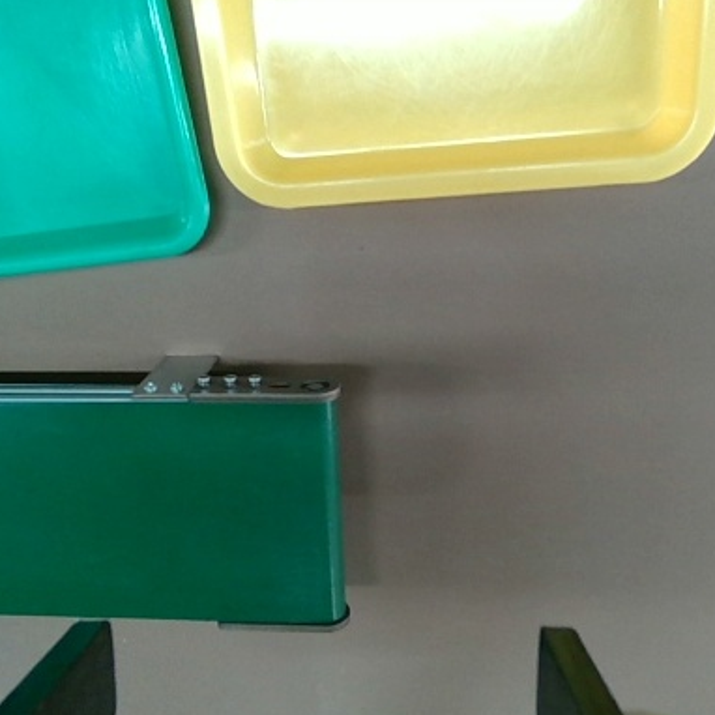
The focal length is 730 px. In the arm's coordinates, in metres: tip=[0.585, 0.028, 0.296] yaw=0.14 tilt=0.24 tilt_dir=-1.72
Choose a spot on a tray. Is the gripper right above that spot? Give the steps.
Tray: at (386, 64)
Where the gripper would land: (390, 312)
Offset right in the picture: about 0.000 m
Offset up in the picture: about 0.141 m
Picture right, in the arm's axes = (cos(yaw), sin(yaw)) = (cos(0.14), sin(0.14)) = (0.990, 0.140)
Picture up, in the arm's axes = (-sin(yaw), cos(yaw)) = (-0.140, 0.990)
Move = offset right * picture right + offset up * picture up = 0.000 * (0.990, 0.140) + 0.141 * (-0.140, 0.990) = (-0.020, 0.140) m
Target = tip + move = (0.585, 0.028) + (-0.020, 0.140) = (0.565, 0.168) m
Length of the move = sqrt((-0.020)^2 + 0.140^2) = 0.141 m
Lined up (within 0.02 m)? 0.141 >= 0.02, so no
